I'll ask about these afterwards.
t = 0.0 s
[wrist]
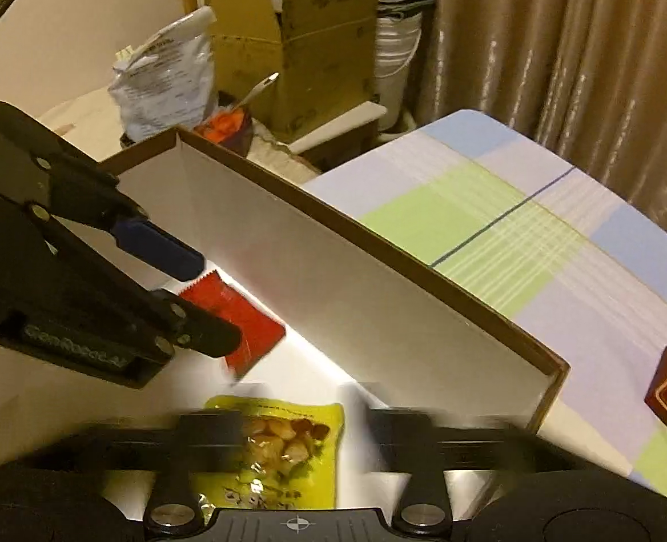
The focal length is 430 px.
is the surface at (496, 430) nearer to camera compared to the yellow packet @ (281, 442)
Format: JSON {"result": true}
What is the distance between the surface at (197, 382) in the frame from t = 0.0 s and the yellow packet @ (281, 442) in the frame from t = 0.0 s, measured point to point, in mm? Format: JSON {"result_mm": 69}
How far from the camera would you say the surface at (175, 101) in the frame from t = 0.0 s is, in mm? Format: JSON {"result_mm": 915}
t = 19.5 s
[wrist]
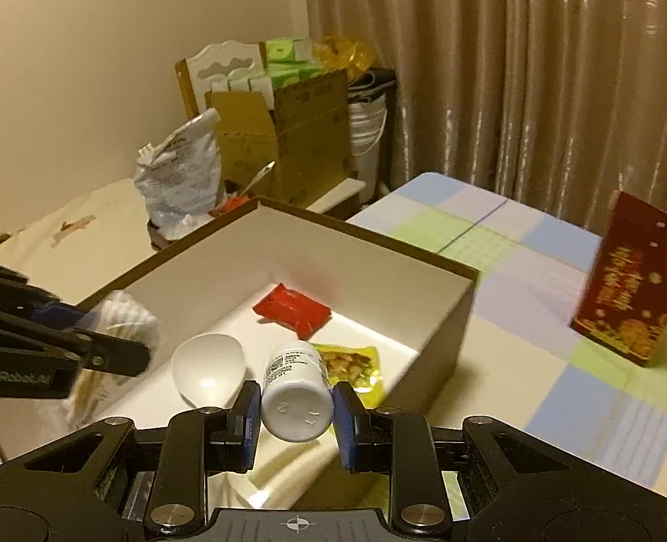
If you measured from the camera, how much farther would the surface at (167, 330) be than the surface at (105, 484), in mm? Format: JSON {"result_mm": 321}
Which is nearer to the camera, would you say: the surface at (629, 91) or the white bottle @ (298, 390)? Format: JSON {"result": "white bottle @ (298, 390)"}
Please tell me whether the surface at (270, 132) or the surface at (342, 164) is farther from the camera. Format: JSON {"result": "surface at (342, 164)"}
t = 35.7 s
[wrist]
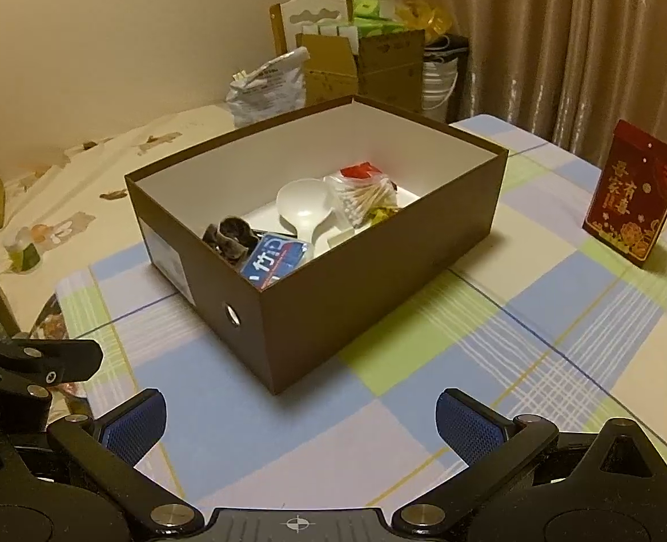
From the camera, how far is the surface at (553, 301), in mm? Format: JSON {"result_mm": 430}
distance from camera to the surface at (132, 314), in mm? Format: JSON {"result_mm": 401}
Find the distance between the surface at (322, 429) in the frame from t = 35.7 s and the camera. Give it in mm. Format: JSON {"result_mm": 318}
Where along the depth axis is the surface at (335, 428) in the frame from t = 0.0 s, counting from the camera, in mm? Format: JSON {"result_mm": 233}
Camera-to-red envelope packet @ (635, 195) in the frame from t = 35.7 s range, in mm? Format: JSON {"result_mm": 441}
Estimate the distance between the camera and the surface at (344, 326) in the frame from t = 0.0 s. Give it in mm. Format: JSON {"result_mm": 233}
